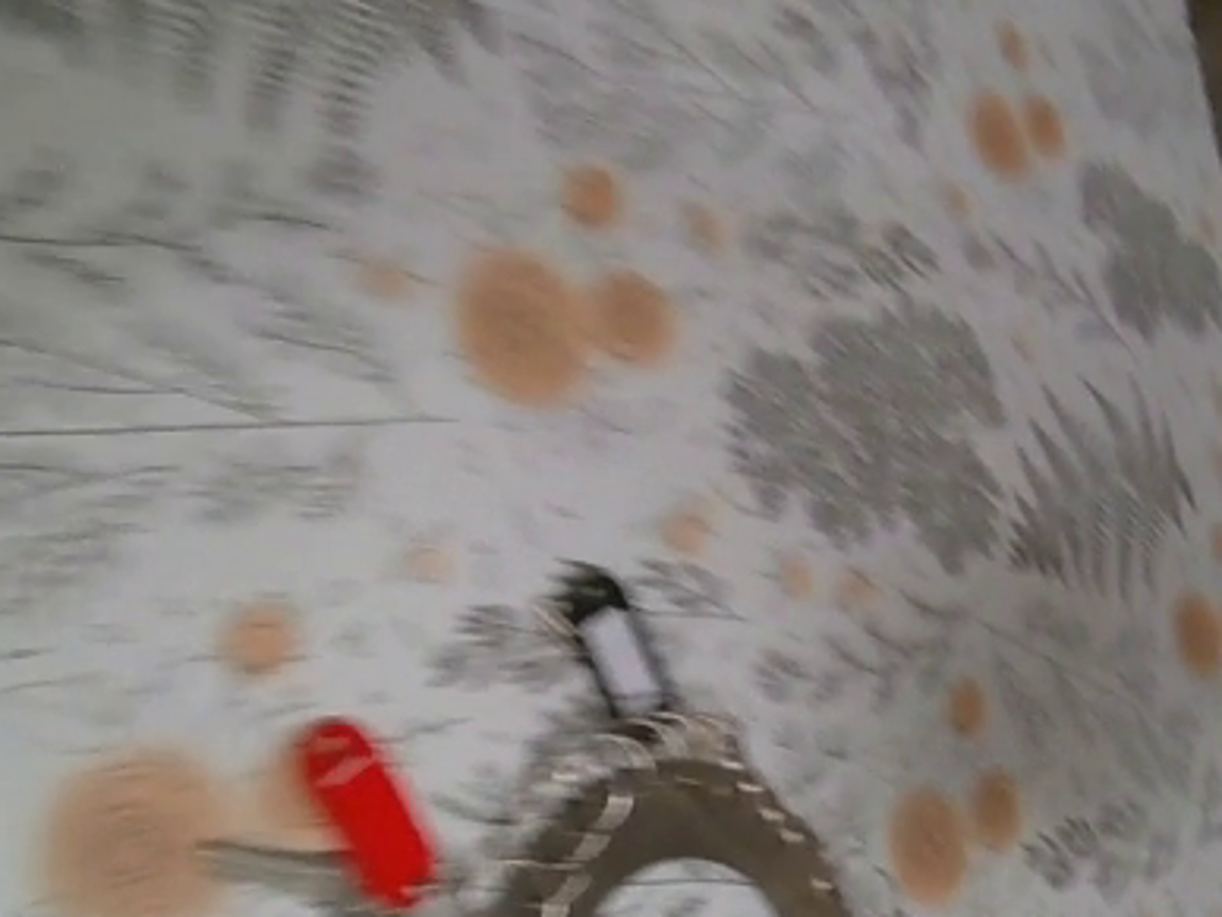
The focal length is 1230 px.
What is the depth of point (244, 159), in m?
0.307
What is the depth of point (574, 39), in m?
0.385
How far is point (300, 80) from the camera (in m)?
0.322
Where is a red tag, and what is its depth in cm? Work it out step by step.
Location: (348, 776)
Edges: (318, 722), (417, 901)
Apparent size = √((417 - 318)² + (901 - 722)²) = 205 px
Actual size ≈ 4.9 cm
Distance from the camera = focal length · actual size / apparent size = 1230 · 4.9 / 205 = 29.4 cm
